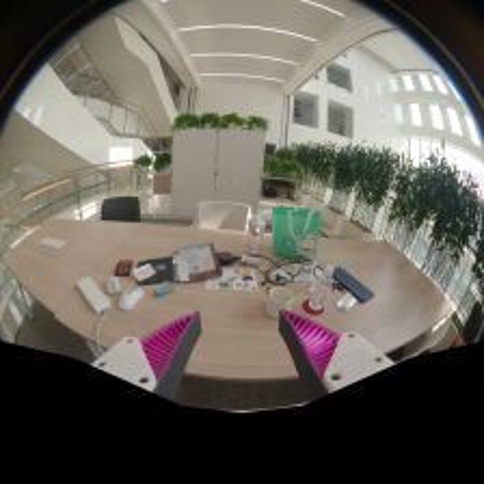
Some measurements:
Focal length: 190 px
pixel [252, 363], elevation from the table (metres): 0.000
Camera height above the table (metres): 0.475
